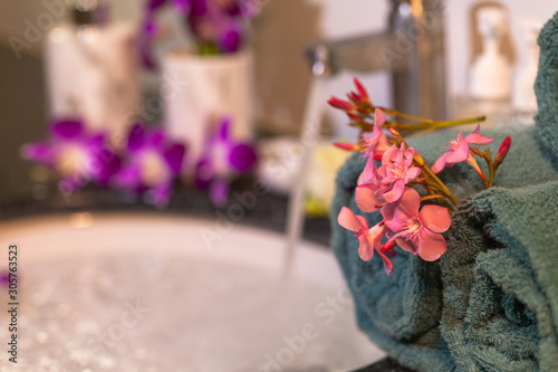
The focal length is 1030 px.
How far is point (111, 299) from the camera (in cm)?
75.4
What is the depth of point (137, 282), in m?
0.777
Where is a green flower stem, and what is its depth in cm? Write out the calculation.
Location: (435, 180)
Edges: (415, 154), (457, 204)
Size in pixels = sqrt((457 - 415)^2 + (204 - 154)^2) = 65 px
True size ≈ 2.9 cm
Distance from the camera = focal length * true size / size in pixels = 1030 * 2.9 / 65 = 46.0 cm
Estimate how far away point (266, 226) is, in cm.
79.4
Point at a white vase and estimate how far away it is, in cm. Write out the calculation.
Location: (93, 76)
Edges: (74, 25), (117, 145)
Size in pixels = sqrt((117 - 74)^2 + (145 - 25)^2) = 127 px
True size ≈ 11.3 cm
Distance from the camera = focal length * true size / size in pixels = 1030 * 11.3 / 127 = 91.6 cm
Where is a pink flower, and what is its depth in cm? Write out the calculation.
Location: (416, 226)
Edges: (390, 203), (444, 251)
Size in pixels = sqrt((444 - 390)^2 + (251 - 203)^2) = 72 px
True size ≈ 3.2 cm
Distance from the camera = focal length * true size / size in pixels = 1030 * 3.2 / 72 = 45.8 cm
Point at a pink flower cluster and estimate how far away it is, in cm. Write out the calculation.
Location: (393, 203)
Edges: (376, 108), (422, 258)
Size in pixels = sqrt((422 - 376)^2 + (258 - 108)^2) = 157 px
True size ≈ 6.9 cm
Distance from the camera = focal length * true size / size in pixels = 1030 * 6.9 / 157 = 45.3 cm
